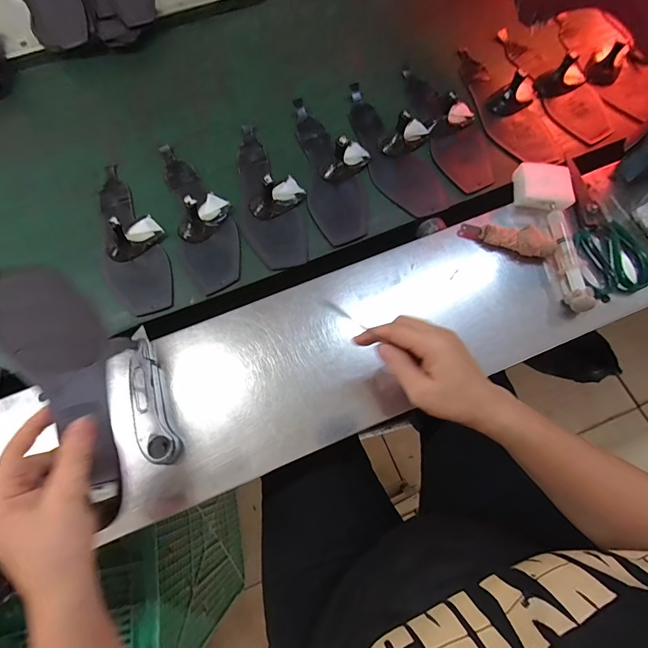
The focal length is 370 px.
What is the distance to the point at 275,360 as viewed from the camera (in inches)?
17.64

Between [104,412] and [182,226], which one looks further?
[182,226]

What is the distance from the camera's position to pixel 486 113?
1.982ft

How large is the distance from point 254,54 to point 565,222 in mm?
578

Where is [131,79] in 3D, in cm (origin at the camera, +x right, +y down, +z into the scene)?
(-34.5, -43.7, 66.4)

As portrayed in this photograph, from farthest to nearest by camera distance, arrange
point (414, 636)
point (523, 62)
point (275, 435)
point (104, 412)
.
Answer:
point (523, 62) > point (275, 435) > point (104, 412) > point (414, 636)

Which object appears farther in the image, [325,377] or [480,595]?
[325,377]

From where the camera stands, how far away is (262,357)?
450mm

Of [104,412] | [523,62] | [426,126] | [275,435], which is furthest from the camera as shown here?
[523,62]

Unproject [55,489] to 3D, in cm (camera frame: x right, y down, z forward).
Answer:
(-20.0, 12.3, 27.6)

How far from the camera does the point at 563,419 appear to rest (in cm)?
121.5

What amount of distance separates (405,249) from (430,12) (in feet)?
2.124

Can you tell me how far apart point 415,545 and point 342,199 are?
45.4cm

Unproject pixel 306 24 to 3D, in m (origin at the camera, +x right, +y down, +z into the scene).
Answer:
(-0.032, -0.553, 0.686)

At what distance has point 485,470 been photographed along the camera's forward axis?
0.431 m

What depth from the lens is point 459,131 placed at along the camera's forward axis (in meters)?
0.588

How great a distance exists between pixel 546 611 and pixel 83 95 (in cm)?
89.8

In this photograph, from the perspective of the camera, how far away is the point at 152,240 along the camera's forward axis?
52.2 centimetres

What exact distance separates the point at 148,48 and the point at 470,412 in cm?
83.3

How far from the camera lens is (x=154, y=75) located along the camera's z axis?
67.0 centimetres

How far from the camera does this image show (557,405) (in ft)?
3.945

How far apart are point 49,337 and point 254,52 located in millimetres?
589

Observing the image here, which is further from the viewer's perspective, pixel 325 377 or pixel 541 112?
pixel 541 112
